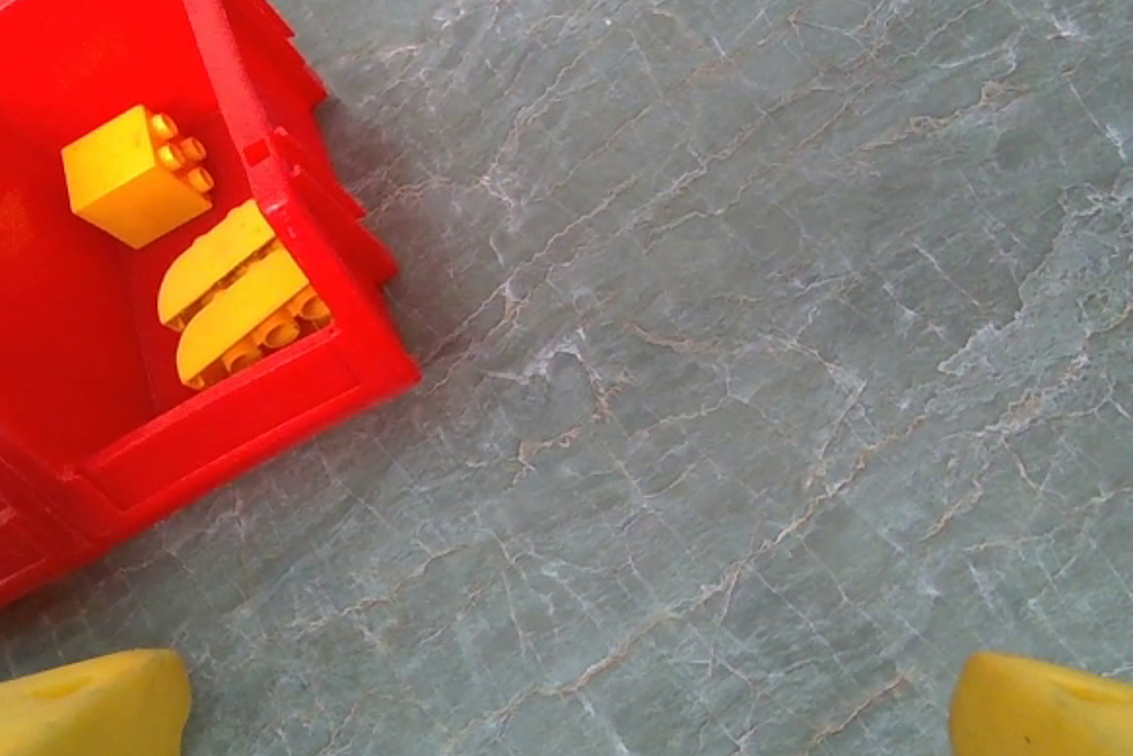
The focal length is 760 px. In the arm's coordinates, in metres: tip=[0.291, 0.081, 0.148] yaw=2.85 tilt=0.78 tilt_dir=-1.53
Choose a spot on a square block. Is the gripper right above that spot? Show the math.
Square block: at (140, 185)
Spot straight below the gripper: (714, 647)
Error right in the picture ≈ -0.200 m
Error up in the picture ≈ 0.163 m
Picture right, in the arm's axes = (cos(yaw), sin(yaw)) = (cos(2.85), sin(2.85)) = (-0.958, 0.287)
Picture up, in the arm's axes = (-sin(yaw), cos(yaw)) = (-0.287, -0.958)
Move = error right · picture right + error up · picture up = -0.200 · (-0.958, 0.287) + 0.163 · (-0.287, -0.958) = (0.145, -0.214) m
Goal = tip + move = (0.291, 0.081) + (0.145, -0.214) = (0.436, -0.133) m
Length of the move = √(0.145² + (-0.214)²) = 0.258 m
Lined up (within 0.02 m)? 0.258 ≥ 0.02, so no
